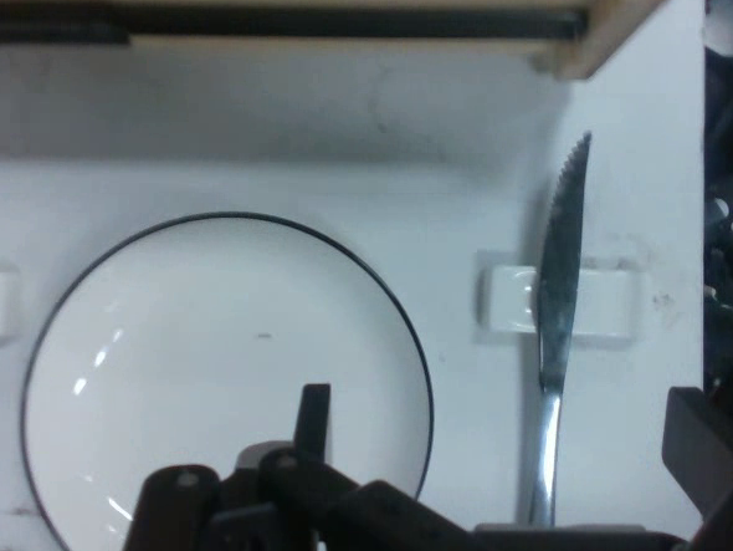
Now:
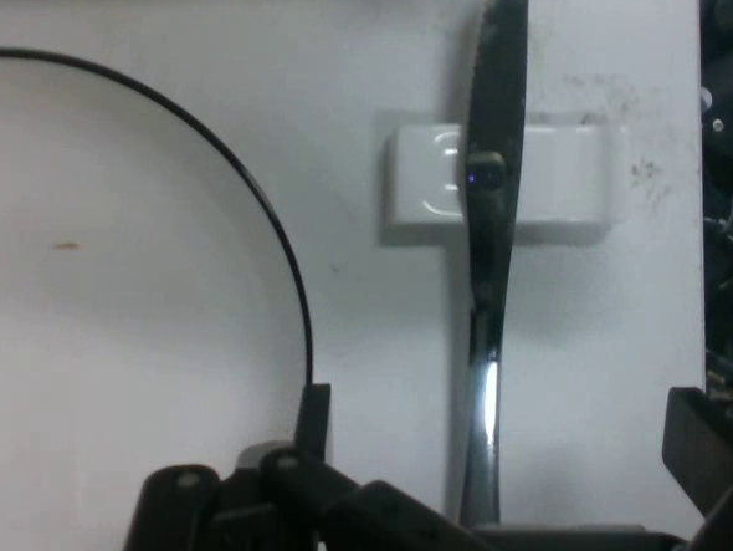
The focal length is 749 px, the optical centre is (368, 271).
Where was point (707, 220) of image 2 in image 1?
[725, 306]
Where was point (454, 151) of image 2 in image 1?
[530, 288]
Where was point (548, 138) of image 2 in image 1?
[595, 279]
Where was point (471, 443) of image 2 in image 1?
[535, 488]
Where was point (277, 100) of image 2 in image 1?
[408, 242]
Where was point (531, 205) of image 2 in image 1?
[582, 324]
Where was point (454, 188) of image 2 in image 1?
[529, 311]
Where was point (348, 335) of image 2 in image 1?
[451, 406]
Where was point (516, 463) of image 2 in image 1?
[567, 503]
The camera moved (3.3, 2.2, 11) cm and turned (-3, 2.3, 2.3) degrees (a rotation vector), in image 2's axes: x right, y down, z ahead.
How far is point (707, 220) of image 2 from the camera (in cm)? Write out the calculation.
Same point in image 1: (725, 306)
Lens distortion: small
Corrected for the turn = (725, 306) rotated by (3, -2.3, -2.3) degrees = (689, 253)
Disparity in y = 253 - 220 = 33 px
Pixels from centre = 253 - 271 = -18 px
Depth = (focal length * move down - pixels from centre * move ahead) / disparity = (749 * 2.2 - (-18) * 11) / 33 = (1647.8 - (-198)) / 33 = 1845.8 / 33 = 55.9 cm
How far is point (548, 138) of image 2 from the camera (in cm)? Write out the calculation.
Same point in image 1: (595, 279)
Lens distortion: small
Corrected for the turn = (595, 279) rotated by (3, -2.3, -2.3) degrees = (562, 231)
Disparity in y = 231 - 138 = 93 px
Pixels from centre = 231 - 271 = -40 px
Depth = (focal length * move down - pixels from centre * move ahead) / disparity = (749 * 2.2 - (-40) * 11) / 93 = (1647.8 - (-440)) / 93 = 2087.8 / 93 = 22.4 cm
